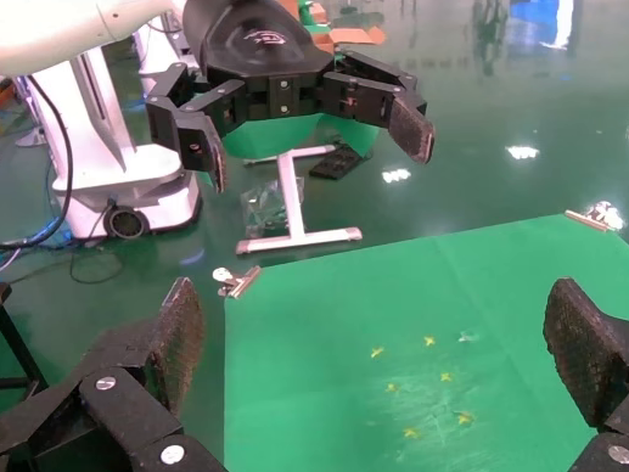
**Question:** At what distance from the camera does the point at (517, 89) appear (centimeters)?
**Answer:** 312.4

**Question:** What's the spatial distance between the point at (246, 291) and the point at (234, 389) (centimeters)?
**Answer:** 18.7

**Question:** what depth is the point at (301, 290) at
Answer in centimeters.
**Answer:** 77.1

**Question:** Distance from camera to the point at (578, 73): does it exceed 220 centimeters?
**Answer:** yes

